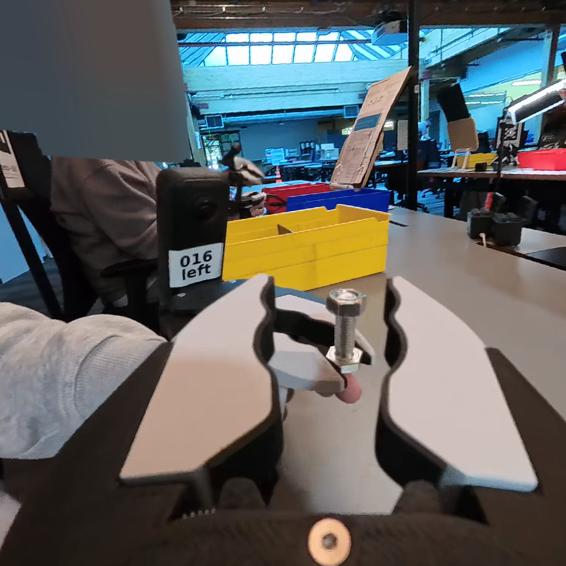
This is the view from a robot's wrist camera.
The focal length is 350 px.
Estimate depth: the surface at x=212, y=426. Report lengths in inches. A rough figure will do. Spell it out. Three inches.
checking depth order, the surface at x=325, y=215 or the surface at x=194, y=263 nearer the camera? The surface at x=194, y=263.
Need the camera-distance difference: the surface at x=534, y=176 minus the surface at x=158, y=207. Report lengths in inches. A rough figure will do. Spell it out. Sixty-one inches.
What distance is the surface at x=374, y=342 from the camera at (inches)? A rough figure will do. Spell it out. Sixteen inches.
